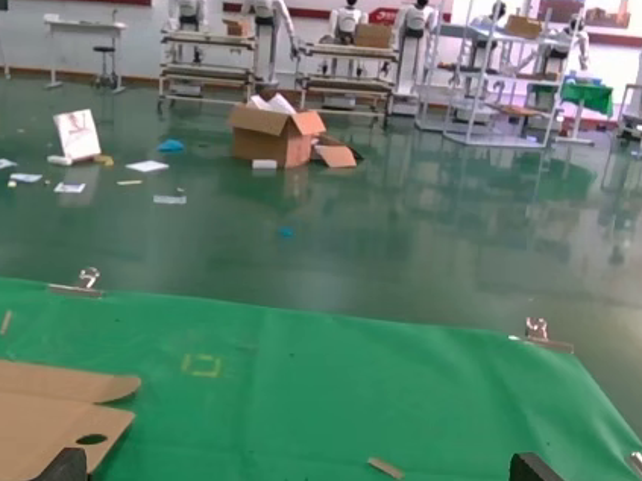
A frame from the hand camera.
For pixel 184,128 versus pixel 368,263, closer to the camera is pixel 368,263.
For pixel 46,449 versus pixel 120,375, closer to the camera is pixel 46,449.
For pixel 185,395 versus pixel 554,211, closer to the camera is pixel 185,395.
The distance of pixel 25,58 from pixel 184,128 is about 223 centimetres.
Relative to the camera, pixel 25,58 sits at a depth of 585 centimetres.
